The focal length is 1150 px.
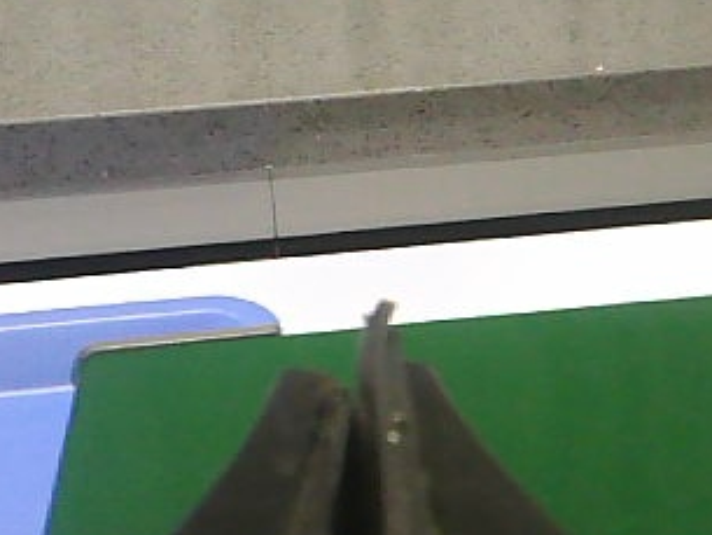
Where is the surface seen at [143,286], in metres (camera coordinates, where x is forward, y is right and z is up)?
(0.603, -0.111, -0.010)

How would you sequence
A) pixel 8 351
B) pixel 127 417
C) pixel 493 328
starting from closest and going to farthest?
pixel 127 417
pixel 493 328
pixel 8 351

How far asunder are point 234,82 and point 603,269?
0.215m

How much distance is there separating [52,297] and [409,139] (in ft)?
0.665

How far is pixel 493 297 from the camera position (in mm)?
580

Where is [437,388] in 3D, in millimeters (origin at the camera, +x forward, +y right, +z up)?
(108, 8, -11)

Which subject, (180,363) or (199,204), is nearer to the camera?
(180,363)

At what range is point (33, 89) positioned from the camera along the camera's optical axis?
23.66 inches

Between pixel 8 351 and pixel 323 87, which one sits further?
pixel 323 87

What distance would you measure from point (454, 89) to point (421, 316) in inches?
4.57

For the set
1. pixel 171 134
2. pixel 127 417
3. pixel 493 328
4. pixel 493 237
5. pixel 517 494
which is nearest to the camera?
pixel 517 494

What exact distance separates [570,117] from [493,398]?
0.775ft

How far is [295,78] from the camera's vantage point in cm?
59.9

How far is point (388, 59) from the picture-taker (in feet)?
2.016

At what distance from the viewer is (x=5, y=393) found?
52.4cm

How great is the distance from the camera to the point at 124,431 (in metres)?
0.400

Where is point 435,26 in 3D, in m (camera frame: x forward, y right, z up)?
(0.653, 0.046, 0.138)

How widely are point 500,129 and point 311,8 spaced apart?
169mm

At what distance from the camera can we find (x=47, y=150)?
0.579m

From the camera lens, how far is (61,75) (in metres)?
0.619

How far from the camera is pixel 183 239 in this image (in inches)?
24.40

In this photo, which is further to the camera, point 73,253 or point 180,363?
point 73,253

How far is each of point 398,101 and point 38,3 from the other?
282 millimetres
